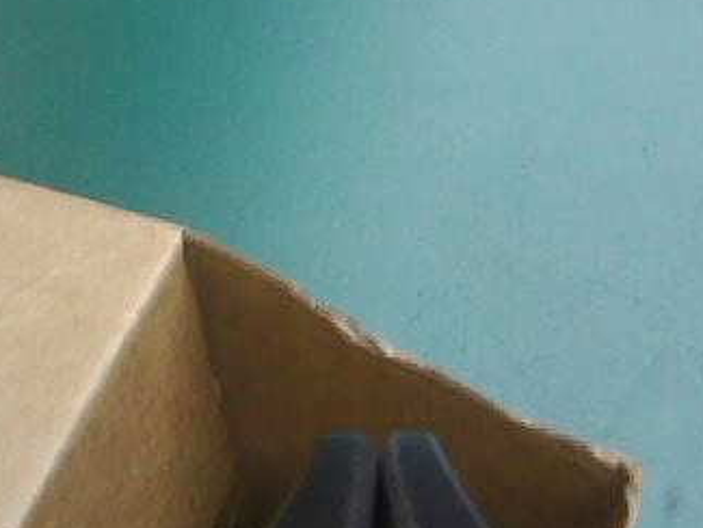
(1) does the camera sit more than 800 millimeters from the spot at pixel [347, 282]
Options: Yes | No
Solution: No
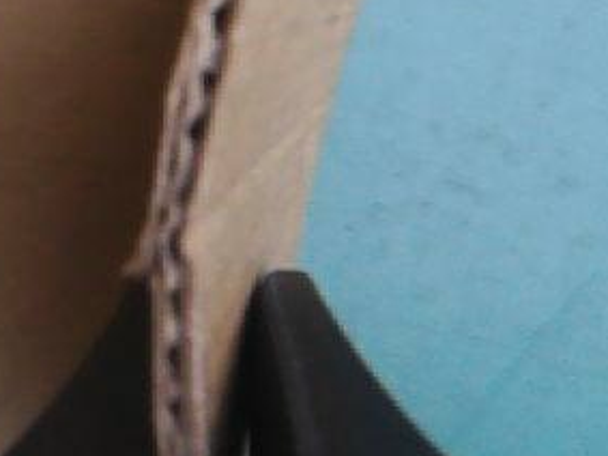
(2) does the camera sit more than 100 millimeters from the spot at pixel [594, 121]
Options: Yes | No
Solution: Yes
